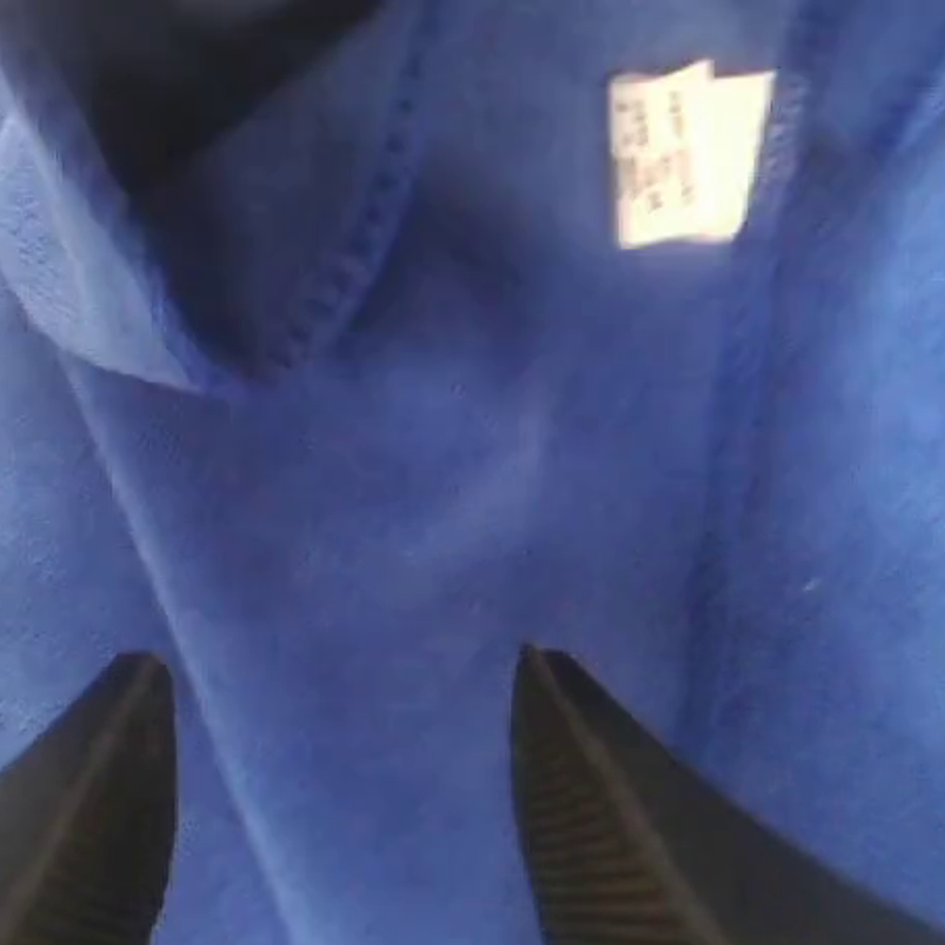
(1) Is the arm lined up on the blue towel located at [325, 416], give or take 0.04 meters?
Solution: yep
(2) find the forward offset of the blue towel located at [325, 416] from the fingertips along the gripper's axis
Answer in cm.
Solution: Around 5.5 centimeters forward.
